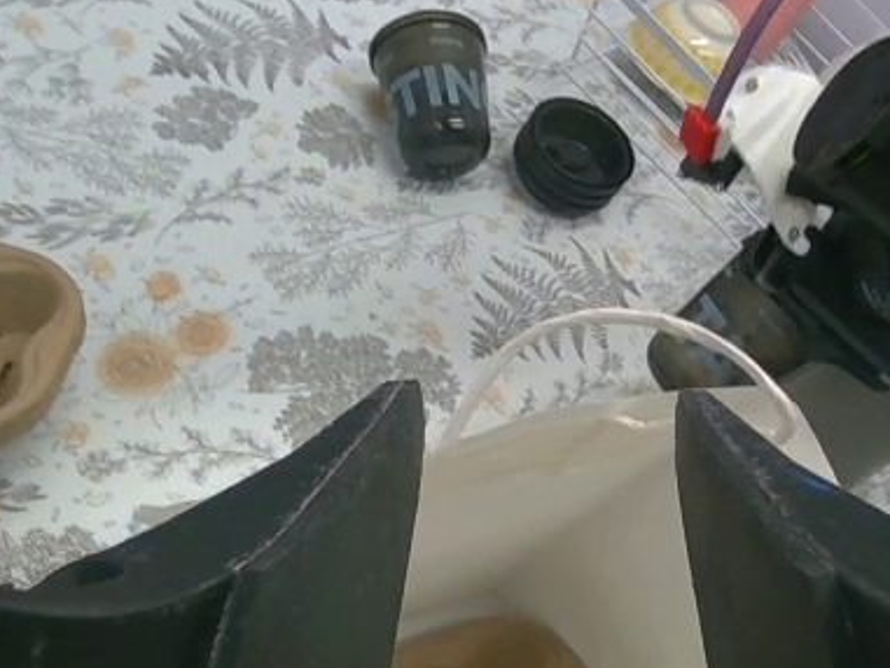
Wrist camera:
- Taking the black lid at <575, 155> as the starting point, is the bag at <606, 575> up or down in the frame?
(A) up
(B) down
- B
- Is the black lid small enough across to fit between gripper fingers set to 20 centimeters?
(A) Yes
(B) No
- A
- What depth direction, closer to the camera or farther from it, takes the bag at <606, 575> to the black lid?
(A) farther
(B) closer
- A
